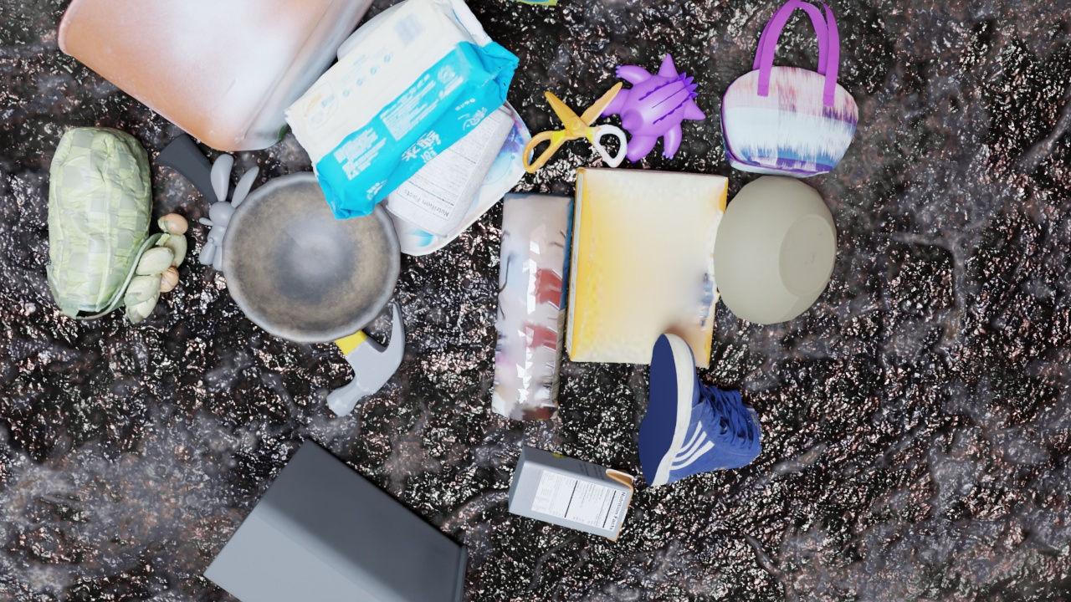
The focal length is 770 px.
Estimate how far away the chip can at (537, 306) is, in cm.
78.4
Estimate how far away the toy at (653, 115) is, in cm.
75.9
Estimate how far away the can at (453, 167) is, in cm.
73.3
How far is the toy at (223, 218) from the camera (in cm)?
75.4
